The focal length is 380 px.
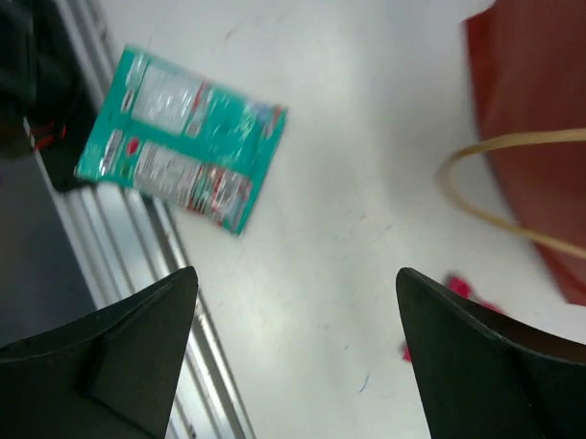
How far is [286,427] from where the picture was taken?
1.343ft

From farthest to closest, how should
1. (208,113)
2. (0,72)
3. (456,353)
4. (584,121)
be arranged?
(208,113) > (0,72) > (584,121) > (456,353)

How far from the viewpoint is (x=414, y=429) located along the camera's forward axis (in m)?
0.403

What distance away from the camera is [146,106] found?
376 mm

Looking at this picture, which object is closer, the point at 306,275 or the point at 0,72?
the point at 0,72

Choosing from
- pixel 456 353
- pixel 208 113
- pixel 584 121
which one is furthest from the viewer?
pixel 208 113

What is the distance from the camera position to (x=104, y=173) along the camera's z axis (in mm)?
380

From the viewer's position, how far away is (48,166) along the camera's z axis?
0.396 m

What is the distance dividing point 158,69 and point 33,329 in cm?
31.7

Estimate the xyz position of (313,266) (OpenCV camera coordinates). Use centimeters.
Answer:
(2.2, 5.0, 39.8)

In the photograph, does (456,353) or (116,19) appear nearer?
(456,353)

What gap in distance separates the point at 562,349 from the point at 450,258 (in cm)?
34.6

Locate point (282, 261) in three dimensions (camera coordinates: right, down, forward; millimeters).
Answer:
(-11, 45, 399)

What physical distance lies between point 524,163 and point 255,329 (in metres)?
0.303

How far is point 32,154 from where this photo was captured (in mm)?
402

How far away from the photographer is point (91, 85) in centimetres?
39.4

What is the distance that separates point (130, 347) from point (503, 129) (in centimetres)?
35.2

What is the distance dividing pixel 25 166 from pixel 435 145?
0.432m

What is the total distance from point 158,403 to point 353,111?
0.340 meters

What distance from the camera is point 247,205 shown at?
382mm

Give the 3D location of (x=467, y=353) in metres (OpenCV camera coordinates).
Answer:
(0.040, 0.031, 0.084)

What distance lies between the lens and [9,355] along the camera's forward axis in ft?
0.202
